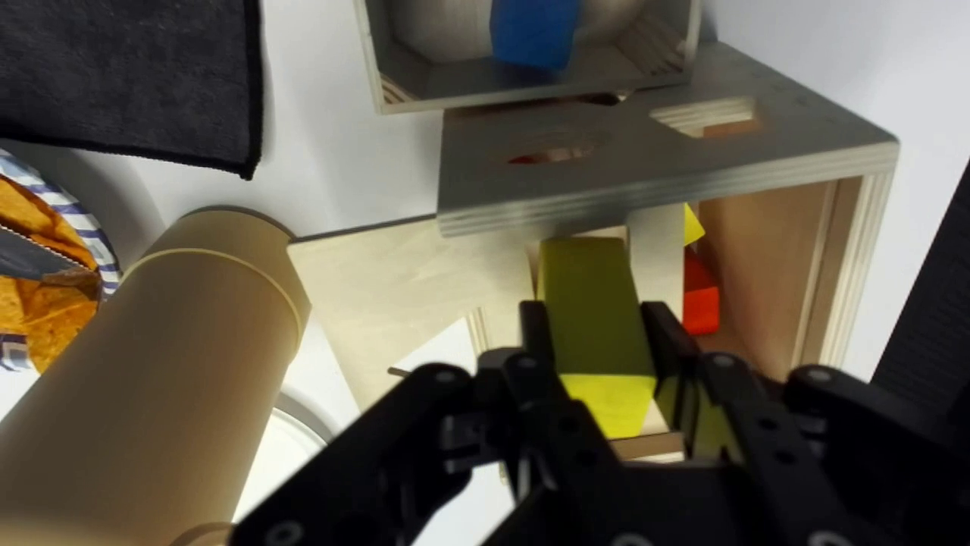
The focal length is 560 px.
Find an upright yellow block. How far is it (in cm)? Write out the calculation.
Position in the image: (594, 302)
Edges: (573, 236), (618, 439)
Apparent span = √((618 − 573)² + (439 − 236)²) = 208 px
Actual span ≈ 6.4 cm
Depth = focal length × actual span ÷ apparent span = 560 × 6.4 ÷ 208 = 17.2 cm
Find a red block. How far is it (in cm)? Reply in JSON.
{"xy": [701, 302], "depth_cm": 28.3}
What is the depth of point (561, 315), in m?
0.16
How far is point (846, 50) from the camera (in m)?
0.28
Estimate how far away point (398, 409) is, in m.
0.11
